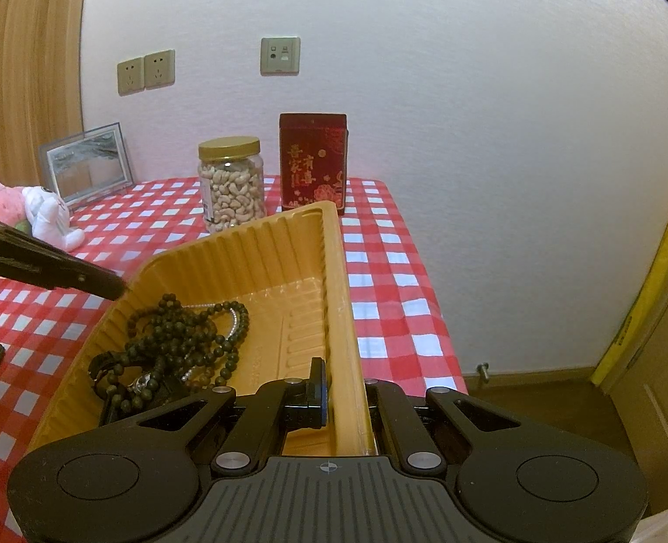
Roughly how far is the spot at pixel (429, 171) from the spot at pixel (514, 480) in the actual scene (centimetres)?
76.5 centimetres
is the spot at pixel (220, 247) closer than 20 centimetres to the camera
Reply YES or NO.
NO
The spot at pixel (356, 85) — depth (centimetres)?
63.0 centimetres
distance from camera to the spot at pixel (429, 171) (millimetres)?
731 millimetres
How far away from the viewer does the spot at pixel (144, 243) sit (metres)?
0.447 metres
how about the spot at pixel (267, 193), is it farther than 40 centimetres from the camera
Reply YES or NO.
YES
